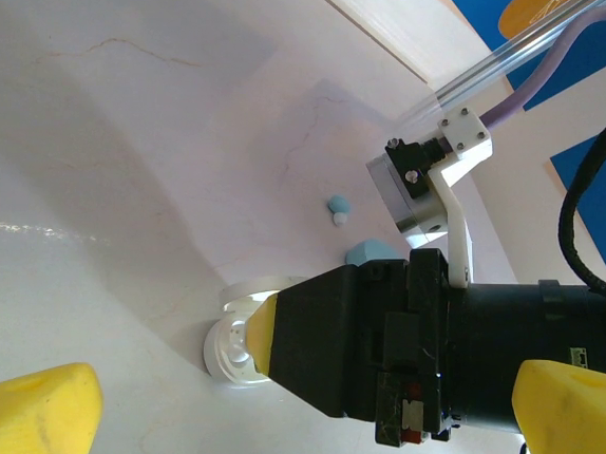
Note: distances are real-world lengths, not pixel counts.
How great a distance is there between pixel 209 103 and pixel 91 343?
0.20 metres

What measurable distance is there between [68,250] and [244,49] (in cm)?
27.1

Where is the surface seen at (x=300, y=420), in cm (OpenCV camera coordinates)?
(-0.2, 11.7, 25.0)

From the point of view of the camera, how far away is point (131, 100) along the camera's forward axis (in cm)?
26.1

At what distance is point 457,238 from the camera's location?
6.54 inches

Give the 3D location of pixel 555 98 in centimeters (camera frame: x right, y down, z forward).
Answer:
(48.7, -24.7, 79.8)

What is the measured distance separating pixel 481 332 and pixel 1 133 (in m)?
0.23

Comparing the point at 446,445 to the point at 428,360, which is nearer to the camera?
the point at 428,360

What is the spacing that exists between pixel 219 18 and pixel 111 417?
13.45 inches

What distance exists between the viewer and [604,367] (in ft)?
0.43

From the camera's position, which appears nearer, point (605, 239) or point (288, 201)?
point (288, 201)

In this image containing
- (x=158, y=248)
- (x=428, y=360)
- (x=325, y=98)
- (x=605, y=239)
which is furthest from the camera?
(x=605, y=239)

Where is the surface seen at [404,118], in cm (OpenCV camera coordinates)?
(16.2, -17.2, 66.0)

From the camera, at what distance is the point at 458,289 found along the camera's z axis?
162 millimetres

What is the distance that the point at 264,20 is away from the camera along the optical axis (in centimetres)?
44.7

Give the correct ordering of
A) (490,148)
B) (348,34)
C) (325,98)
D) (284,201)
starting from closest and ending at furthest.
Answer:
(490,148)
(284,201)
(325,98)
(348,34)

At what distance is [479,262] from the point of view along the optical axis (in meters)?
0.62

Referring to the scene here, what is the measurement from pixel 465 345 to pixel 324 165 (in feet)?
0.92

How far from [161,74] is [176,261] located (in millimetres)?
143

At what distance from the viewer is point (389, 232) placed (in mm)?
445

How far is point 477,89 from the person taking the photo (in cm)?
89.4

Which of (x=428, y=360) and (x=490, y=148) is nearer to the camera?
(x=428, y=360)

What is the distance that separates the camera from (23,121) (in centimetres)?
20.3
